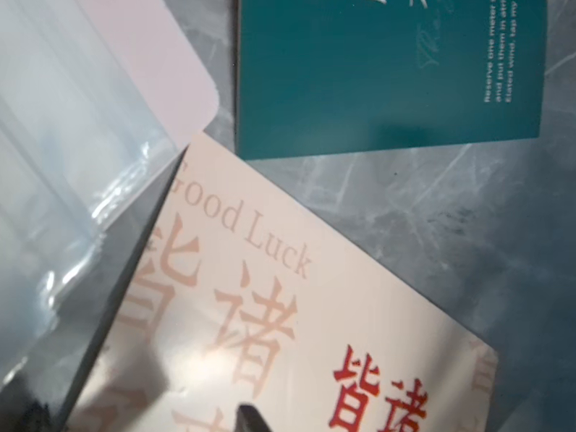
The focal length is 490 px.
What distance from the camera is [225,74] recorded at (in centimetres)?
11.5

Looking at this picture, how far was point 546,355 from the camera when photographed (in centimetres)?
23.4

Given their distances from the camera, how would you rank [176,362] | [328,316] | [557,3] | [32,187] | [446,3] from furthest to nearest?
[557,3]
[446,3]
[328,316]
[176,362]
[32,187]

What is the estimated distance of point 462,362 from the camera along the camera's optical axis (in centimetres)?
19.4

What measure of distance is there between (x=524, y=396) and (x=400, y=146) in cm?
11.6

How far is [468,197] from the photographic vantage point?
188 mm

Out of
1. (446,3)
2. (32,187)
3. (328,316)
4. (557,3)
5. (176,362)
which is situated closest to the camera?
(32,187)

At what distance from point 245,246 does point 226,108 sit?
0.106 ft

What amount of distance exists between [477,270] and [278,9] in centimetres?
11.7

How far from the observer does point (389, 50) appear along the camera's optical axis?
152 millimetres

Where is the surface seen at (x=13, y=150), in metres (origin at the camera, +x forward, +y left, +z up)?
(0.082, 0.052, 0.011)

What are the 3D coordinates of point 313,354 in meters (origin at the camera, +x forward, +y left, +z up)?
(0.144, -0.005, -0.035)

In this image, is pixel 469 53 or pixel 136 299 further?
pixel 469 53

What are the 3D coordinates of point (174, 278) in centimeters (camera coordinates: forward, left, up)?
(11.1, 2.6, -1.4)

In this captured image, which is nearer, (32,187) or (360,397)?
(32,187)

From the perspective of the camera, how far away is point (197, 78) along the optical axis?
10.9cm

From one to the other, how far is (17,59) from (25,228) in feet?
0.101

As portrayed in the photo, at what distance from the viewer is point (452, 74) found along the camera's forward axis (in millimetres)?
174

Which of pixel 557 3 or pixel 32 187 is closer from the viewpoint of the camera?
pixel 32 187

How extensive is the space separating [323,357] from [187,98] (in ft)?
0.258

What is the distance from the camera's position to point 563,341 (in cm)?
24.4

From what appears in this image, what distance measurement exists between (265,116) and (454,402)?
12.0 cm

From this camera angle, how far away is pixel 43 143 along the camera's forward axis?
0.283 feet
